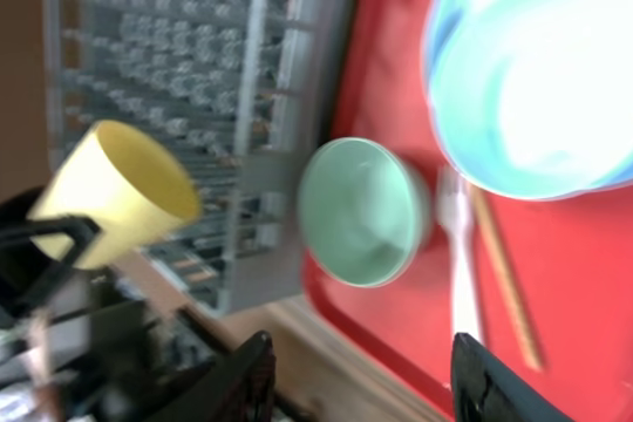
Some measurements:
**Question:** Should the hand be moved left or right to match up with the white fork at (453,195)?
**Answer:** right

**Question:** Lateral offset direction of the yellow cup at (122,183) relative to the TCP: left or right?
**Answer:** left

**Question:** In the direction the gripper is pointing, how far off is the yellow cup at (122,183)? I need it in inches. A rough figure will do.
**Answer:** approx. 6 in

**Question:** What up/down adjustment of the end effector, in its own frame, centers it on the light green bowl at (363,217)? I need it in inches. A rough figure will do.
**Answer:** down by 3 in

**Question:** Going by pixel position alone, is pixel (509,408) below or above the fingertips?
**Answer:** below

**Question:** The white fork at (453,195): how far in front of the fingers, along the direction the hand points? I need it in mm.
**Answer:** approx. 202 mm

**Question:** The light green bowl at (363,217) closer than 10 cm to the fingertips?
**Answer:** no

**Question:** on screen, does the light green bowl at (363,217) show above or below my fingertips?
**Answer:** above

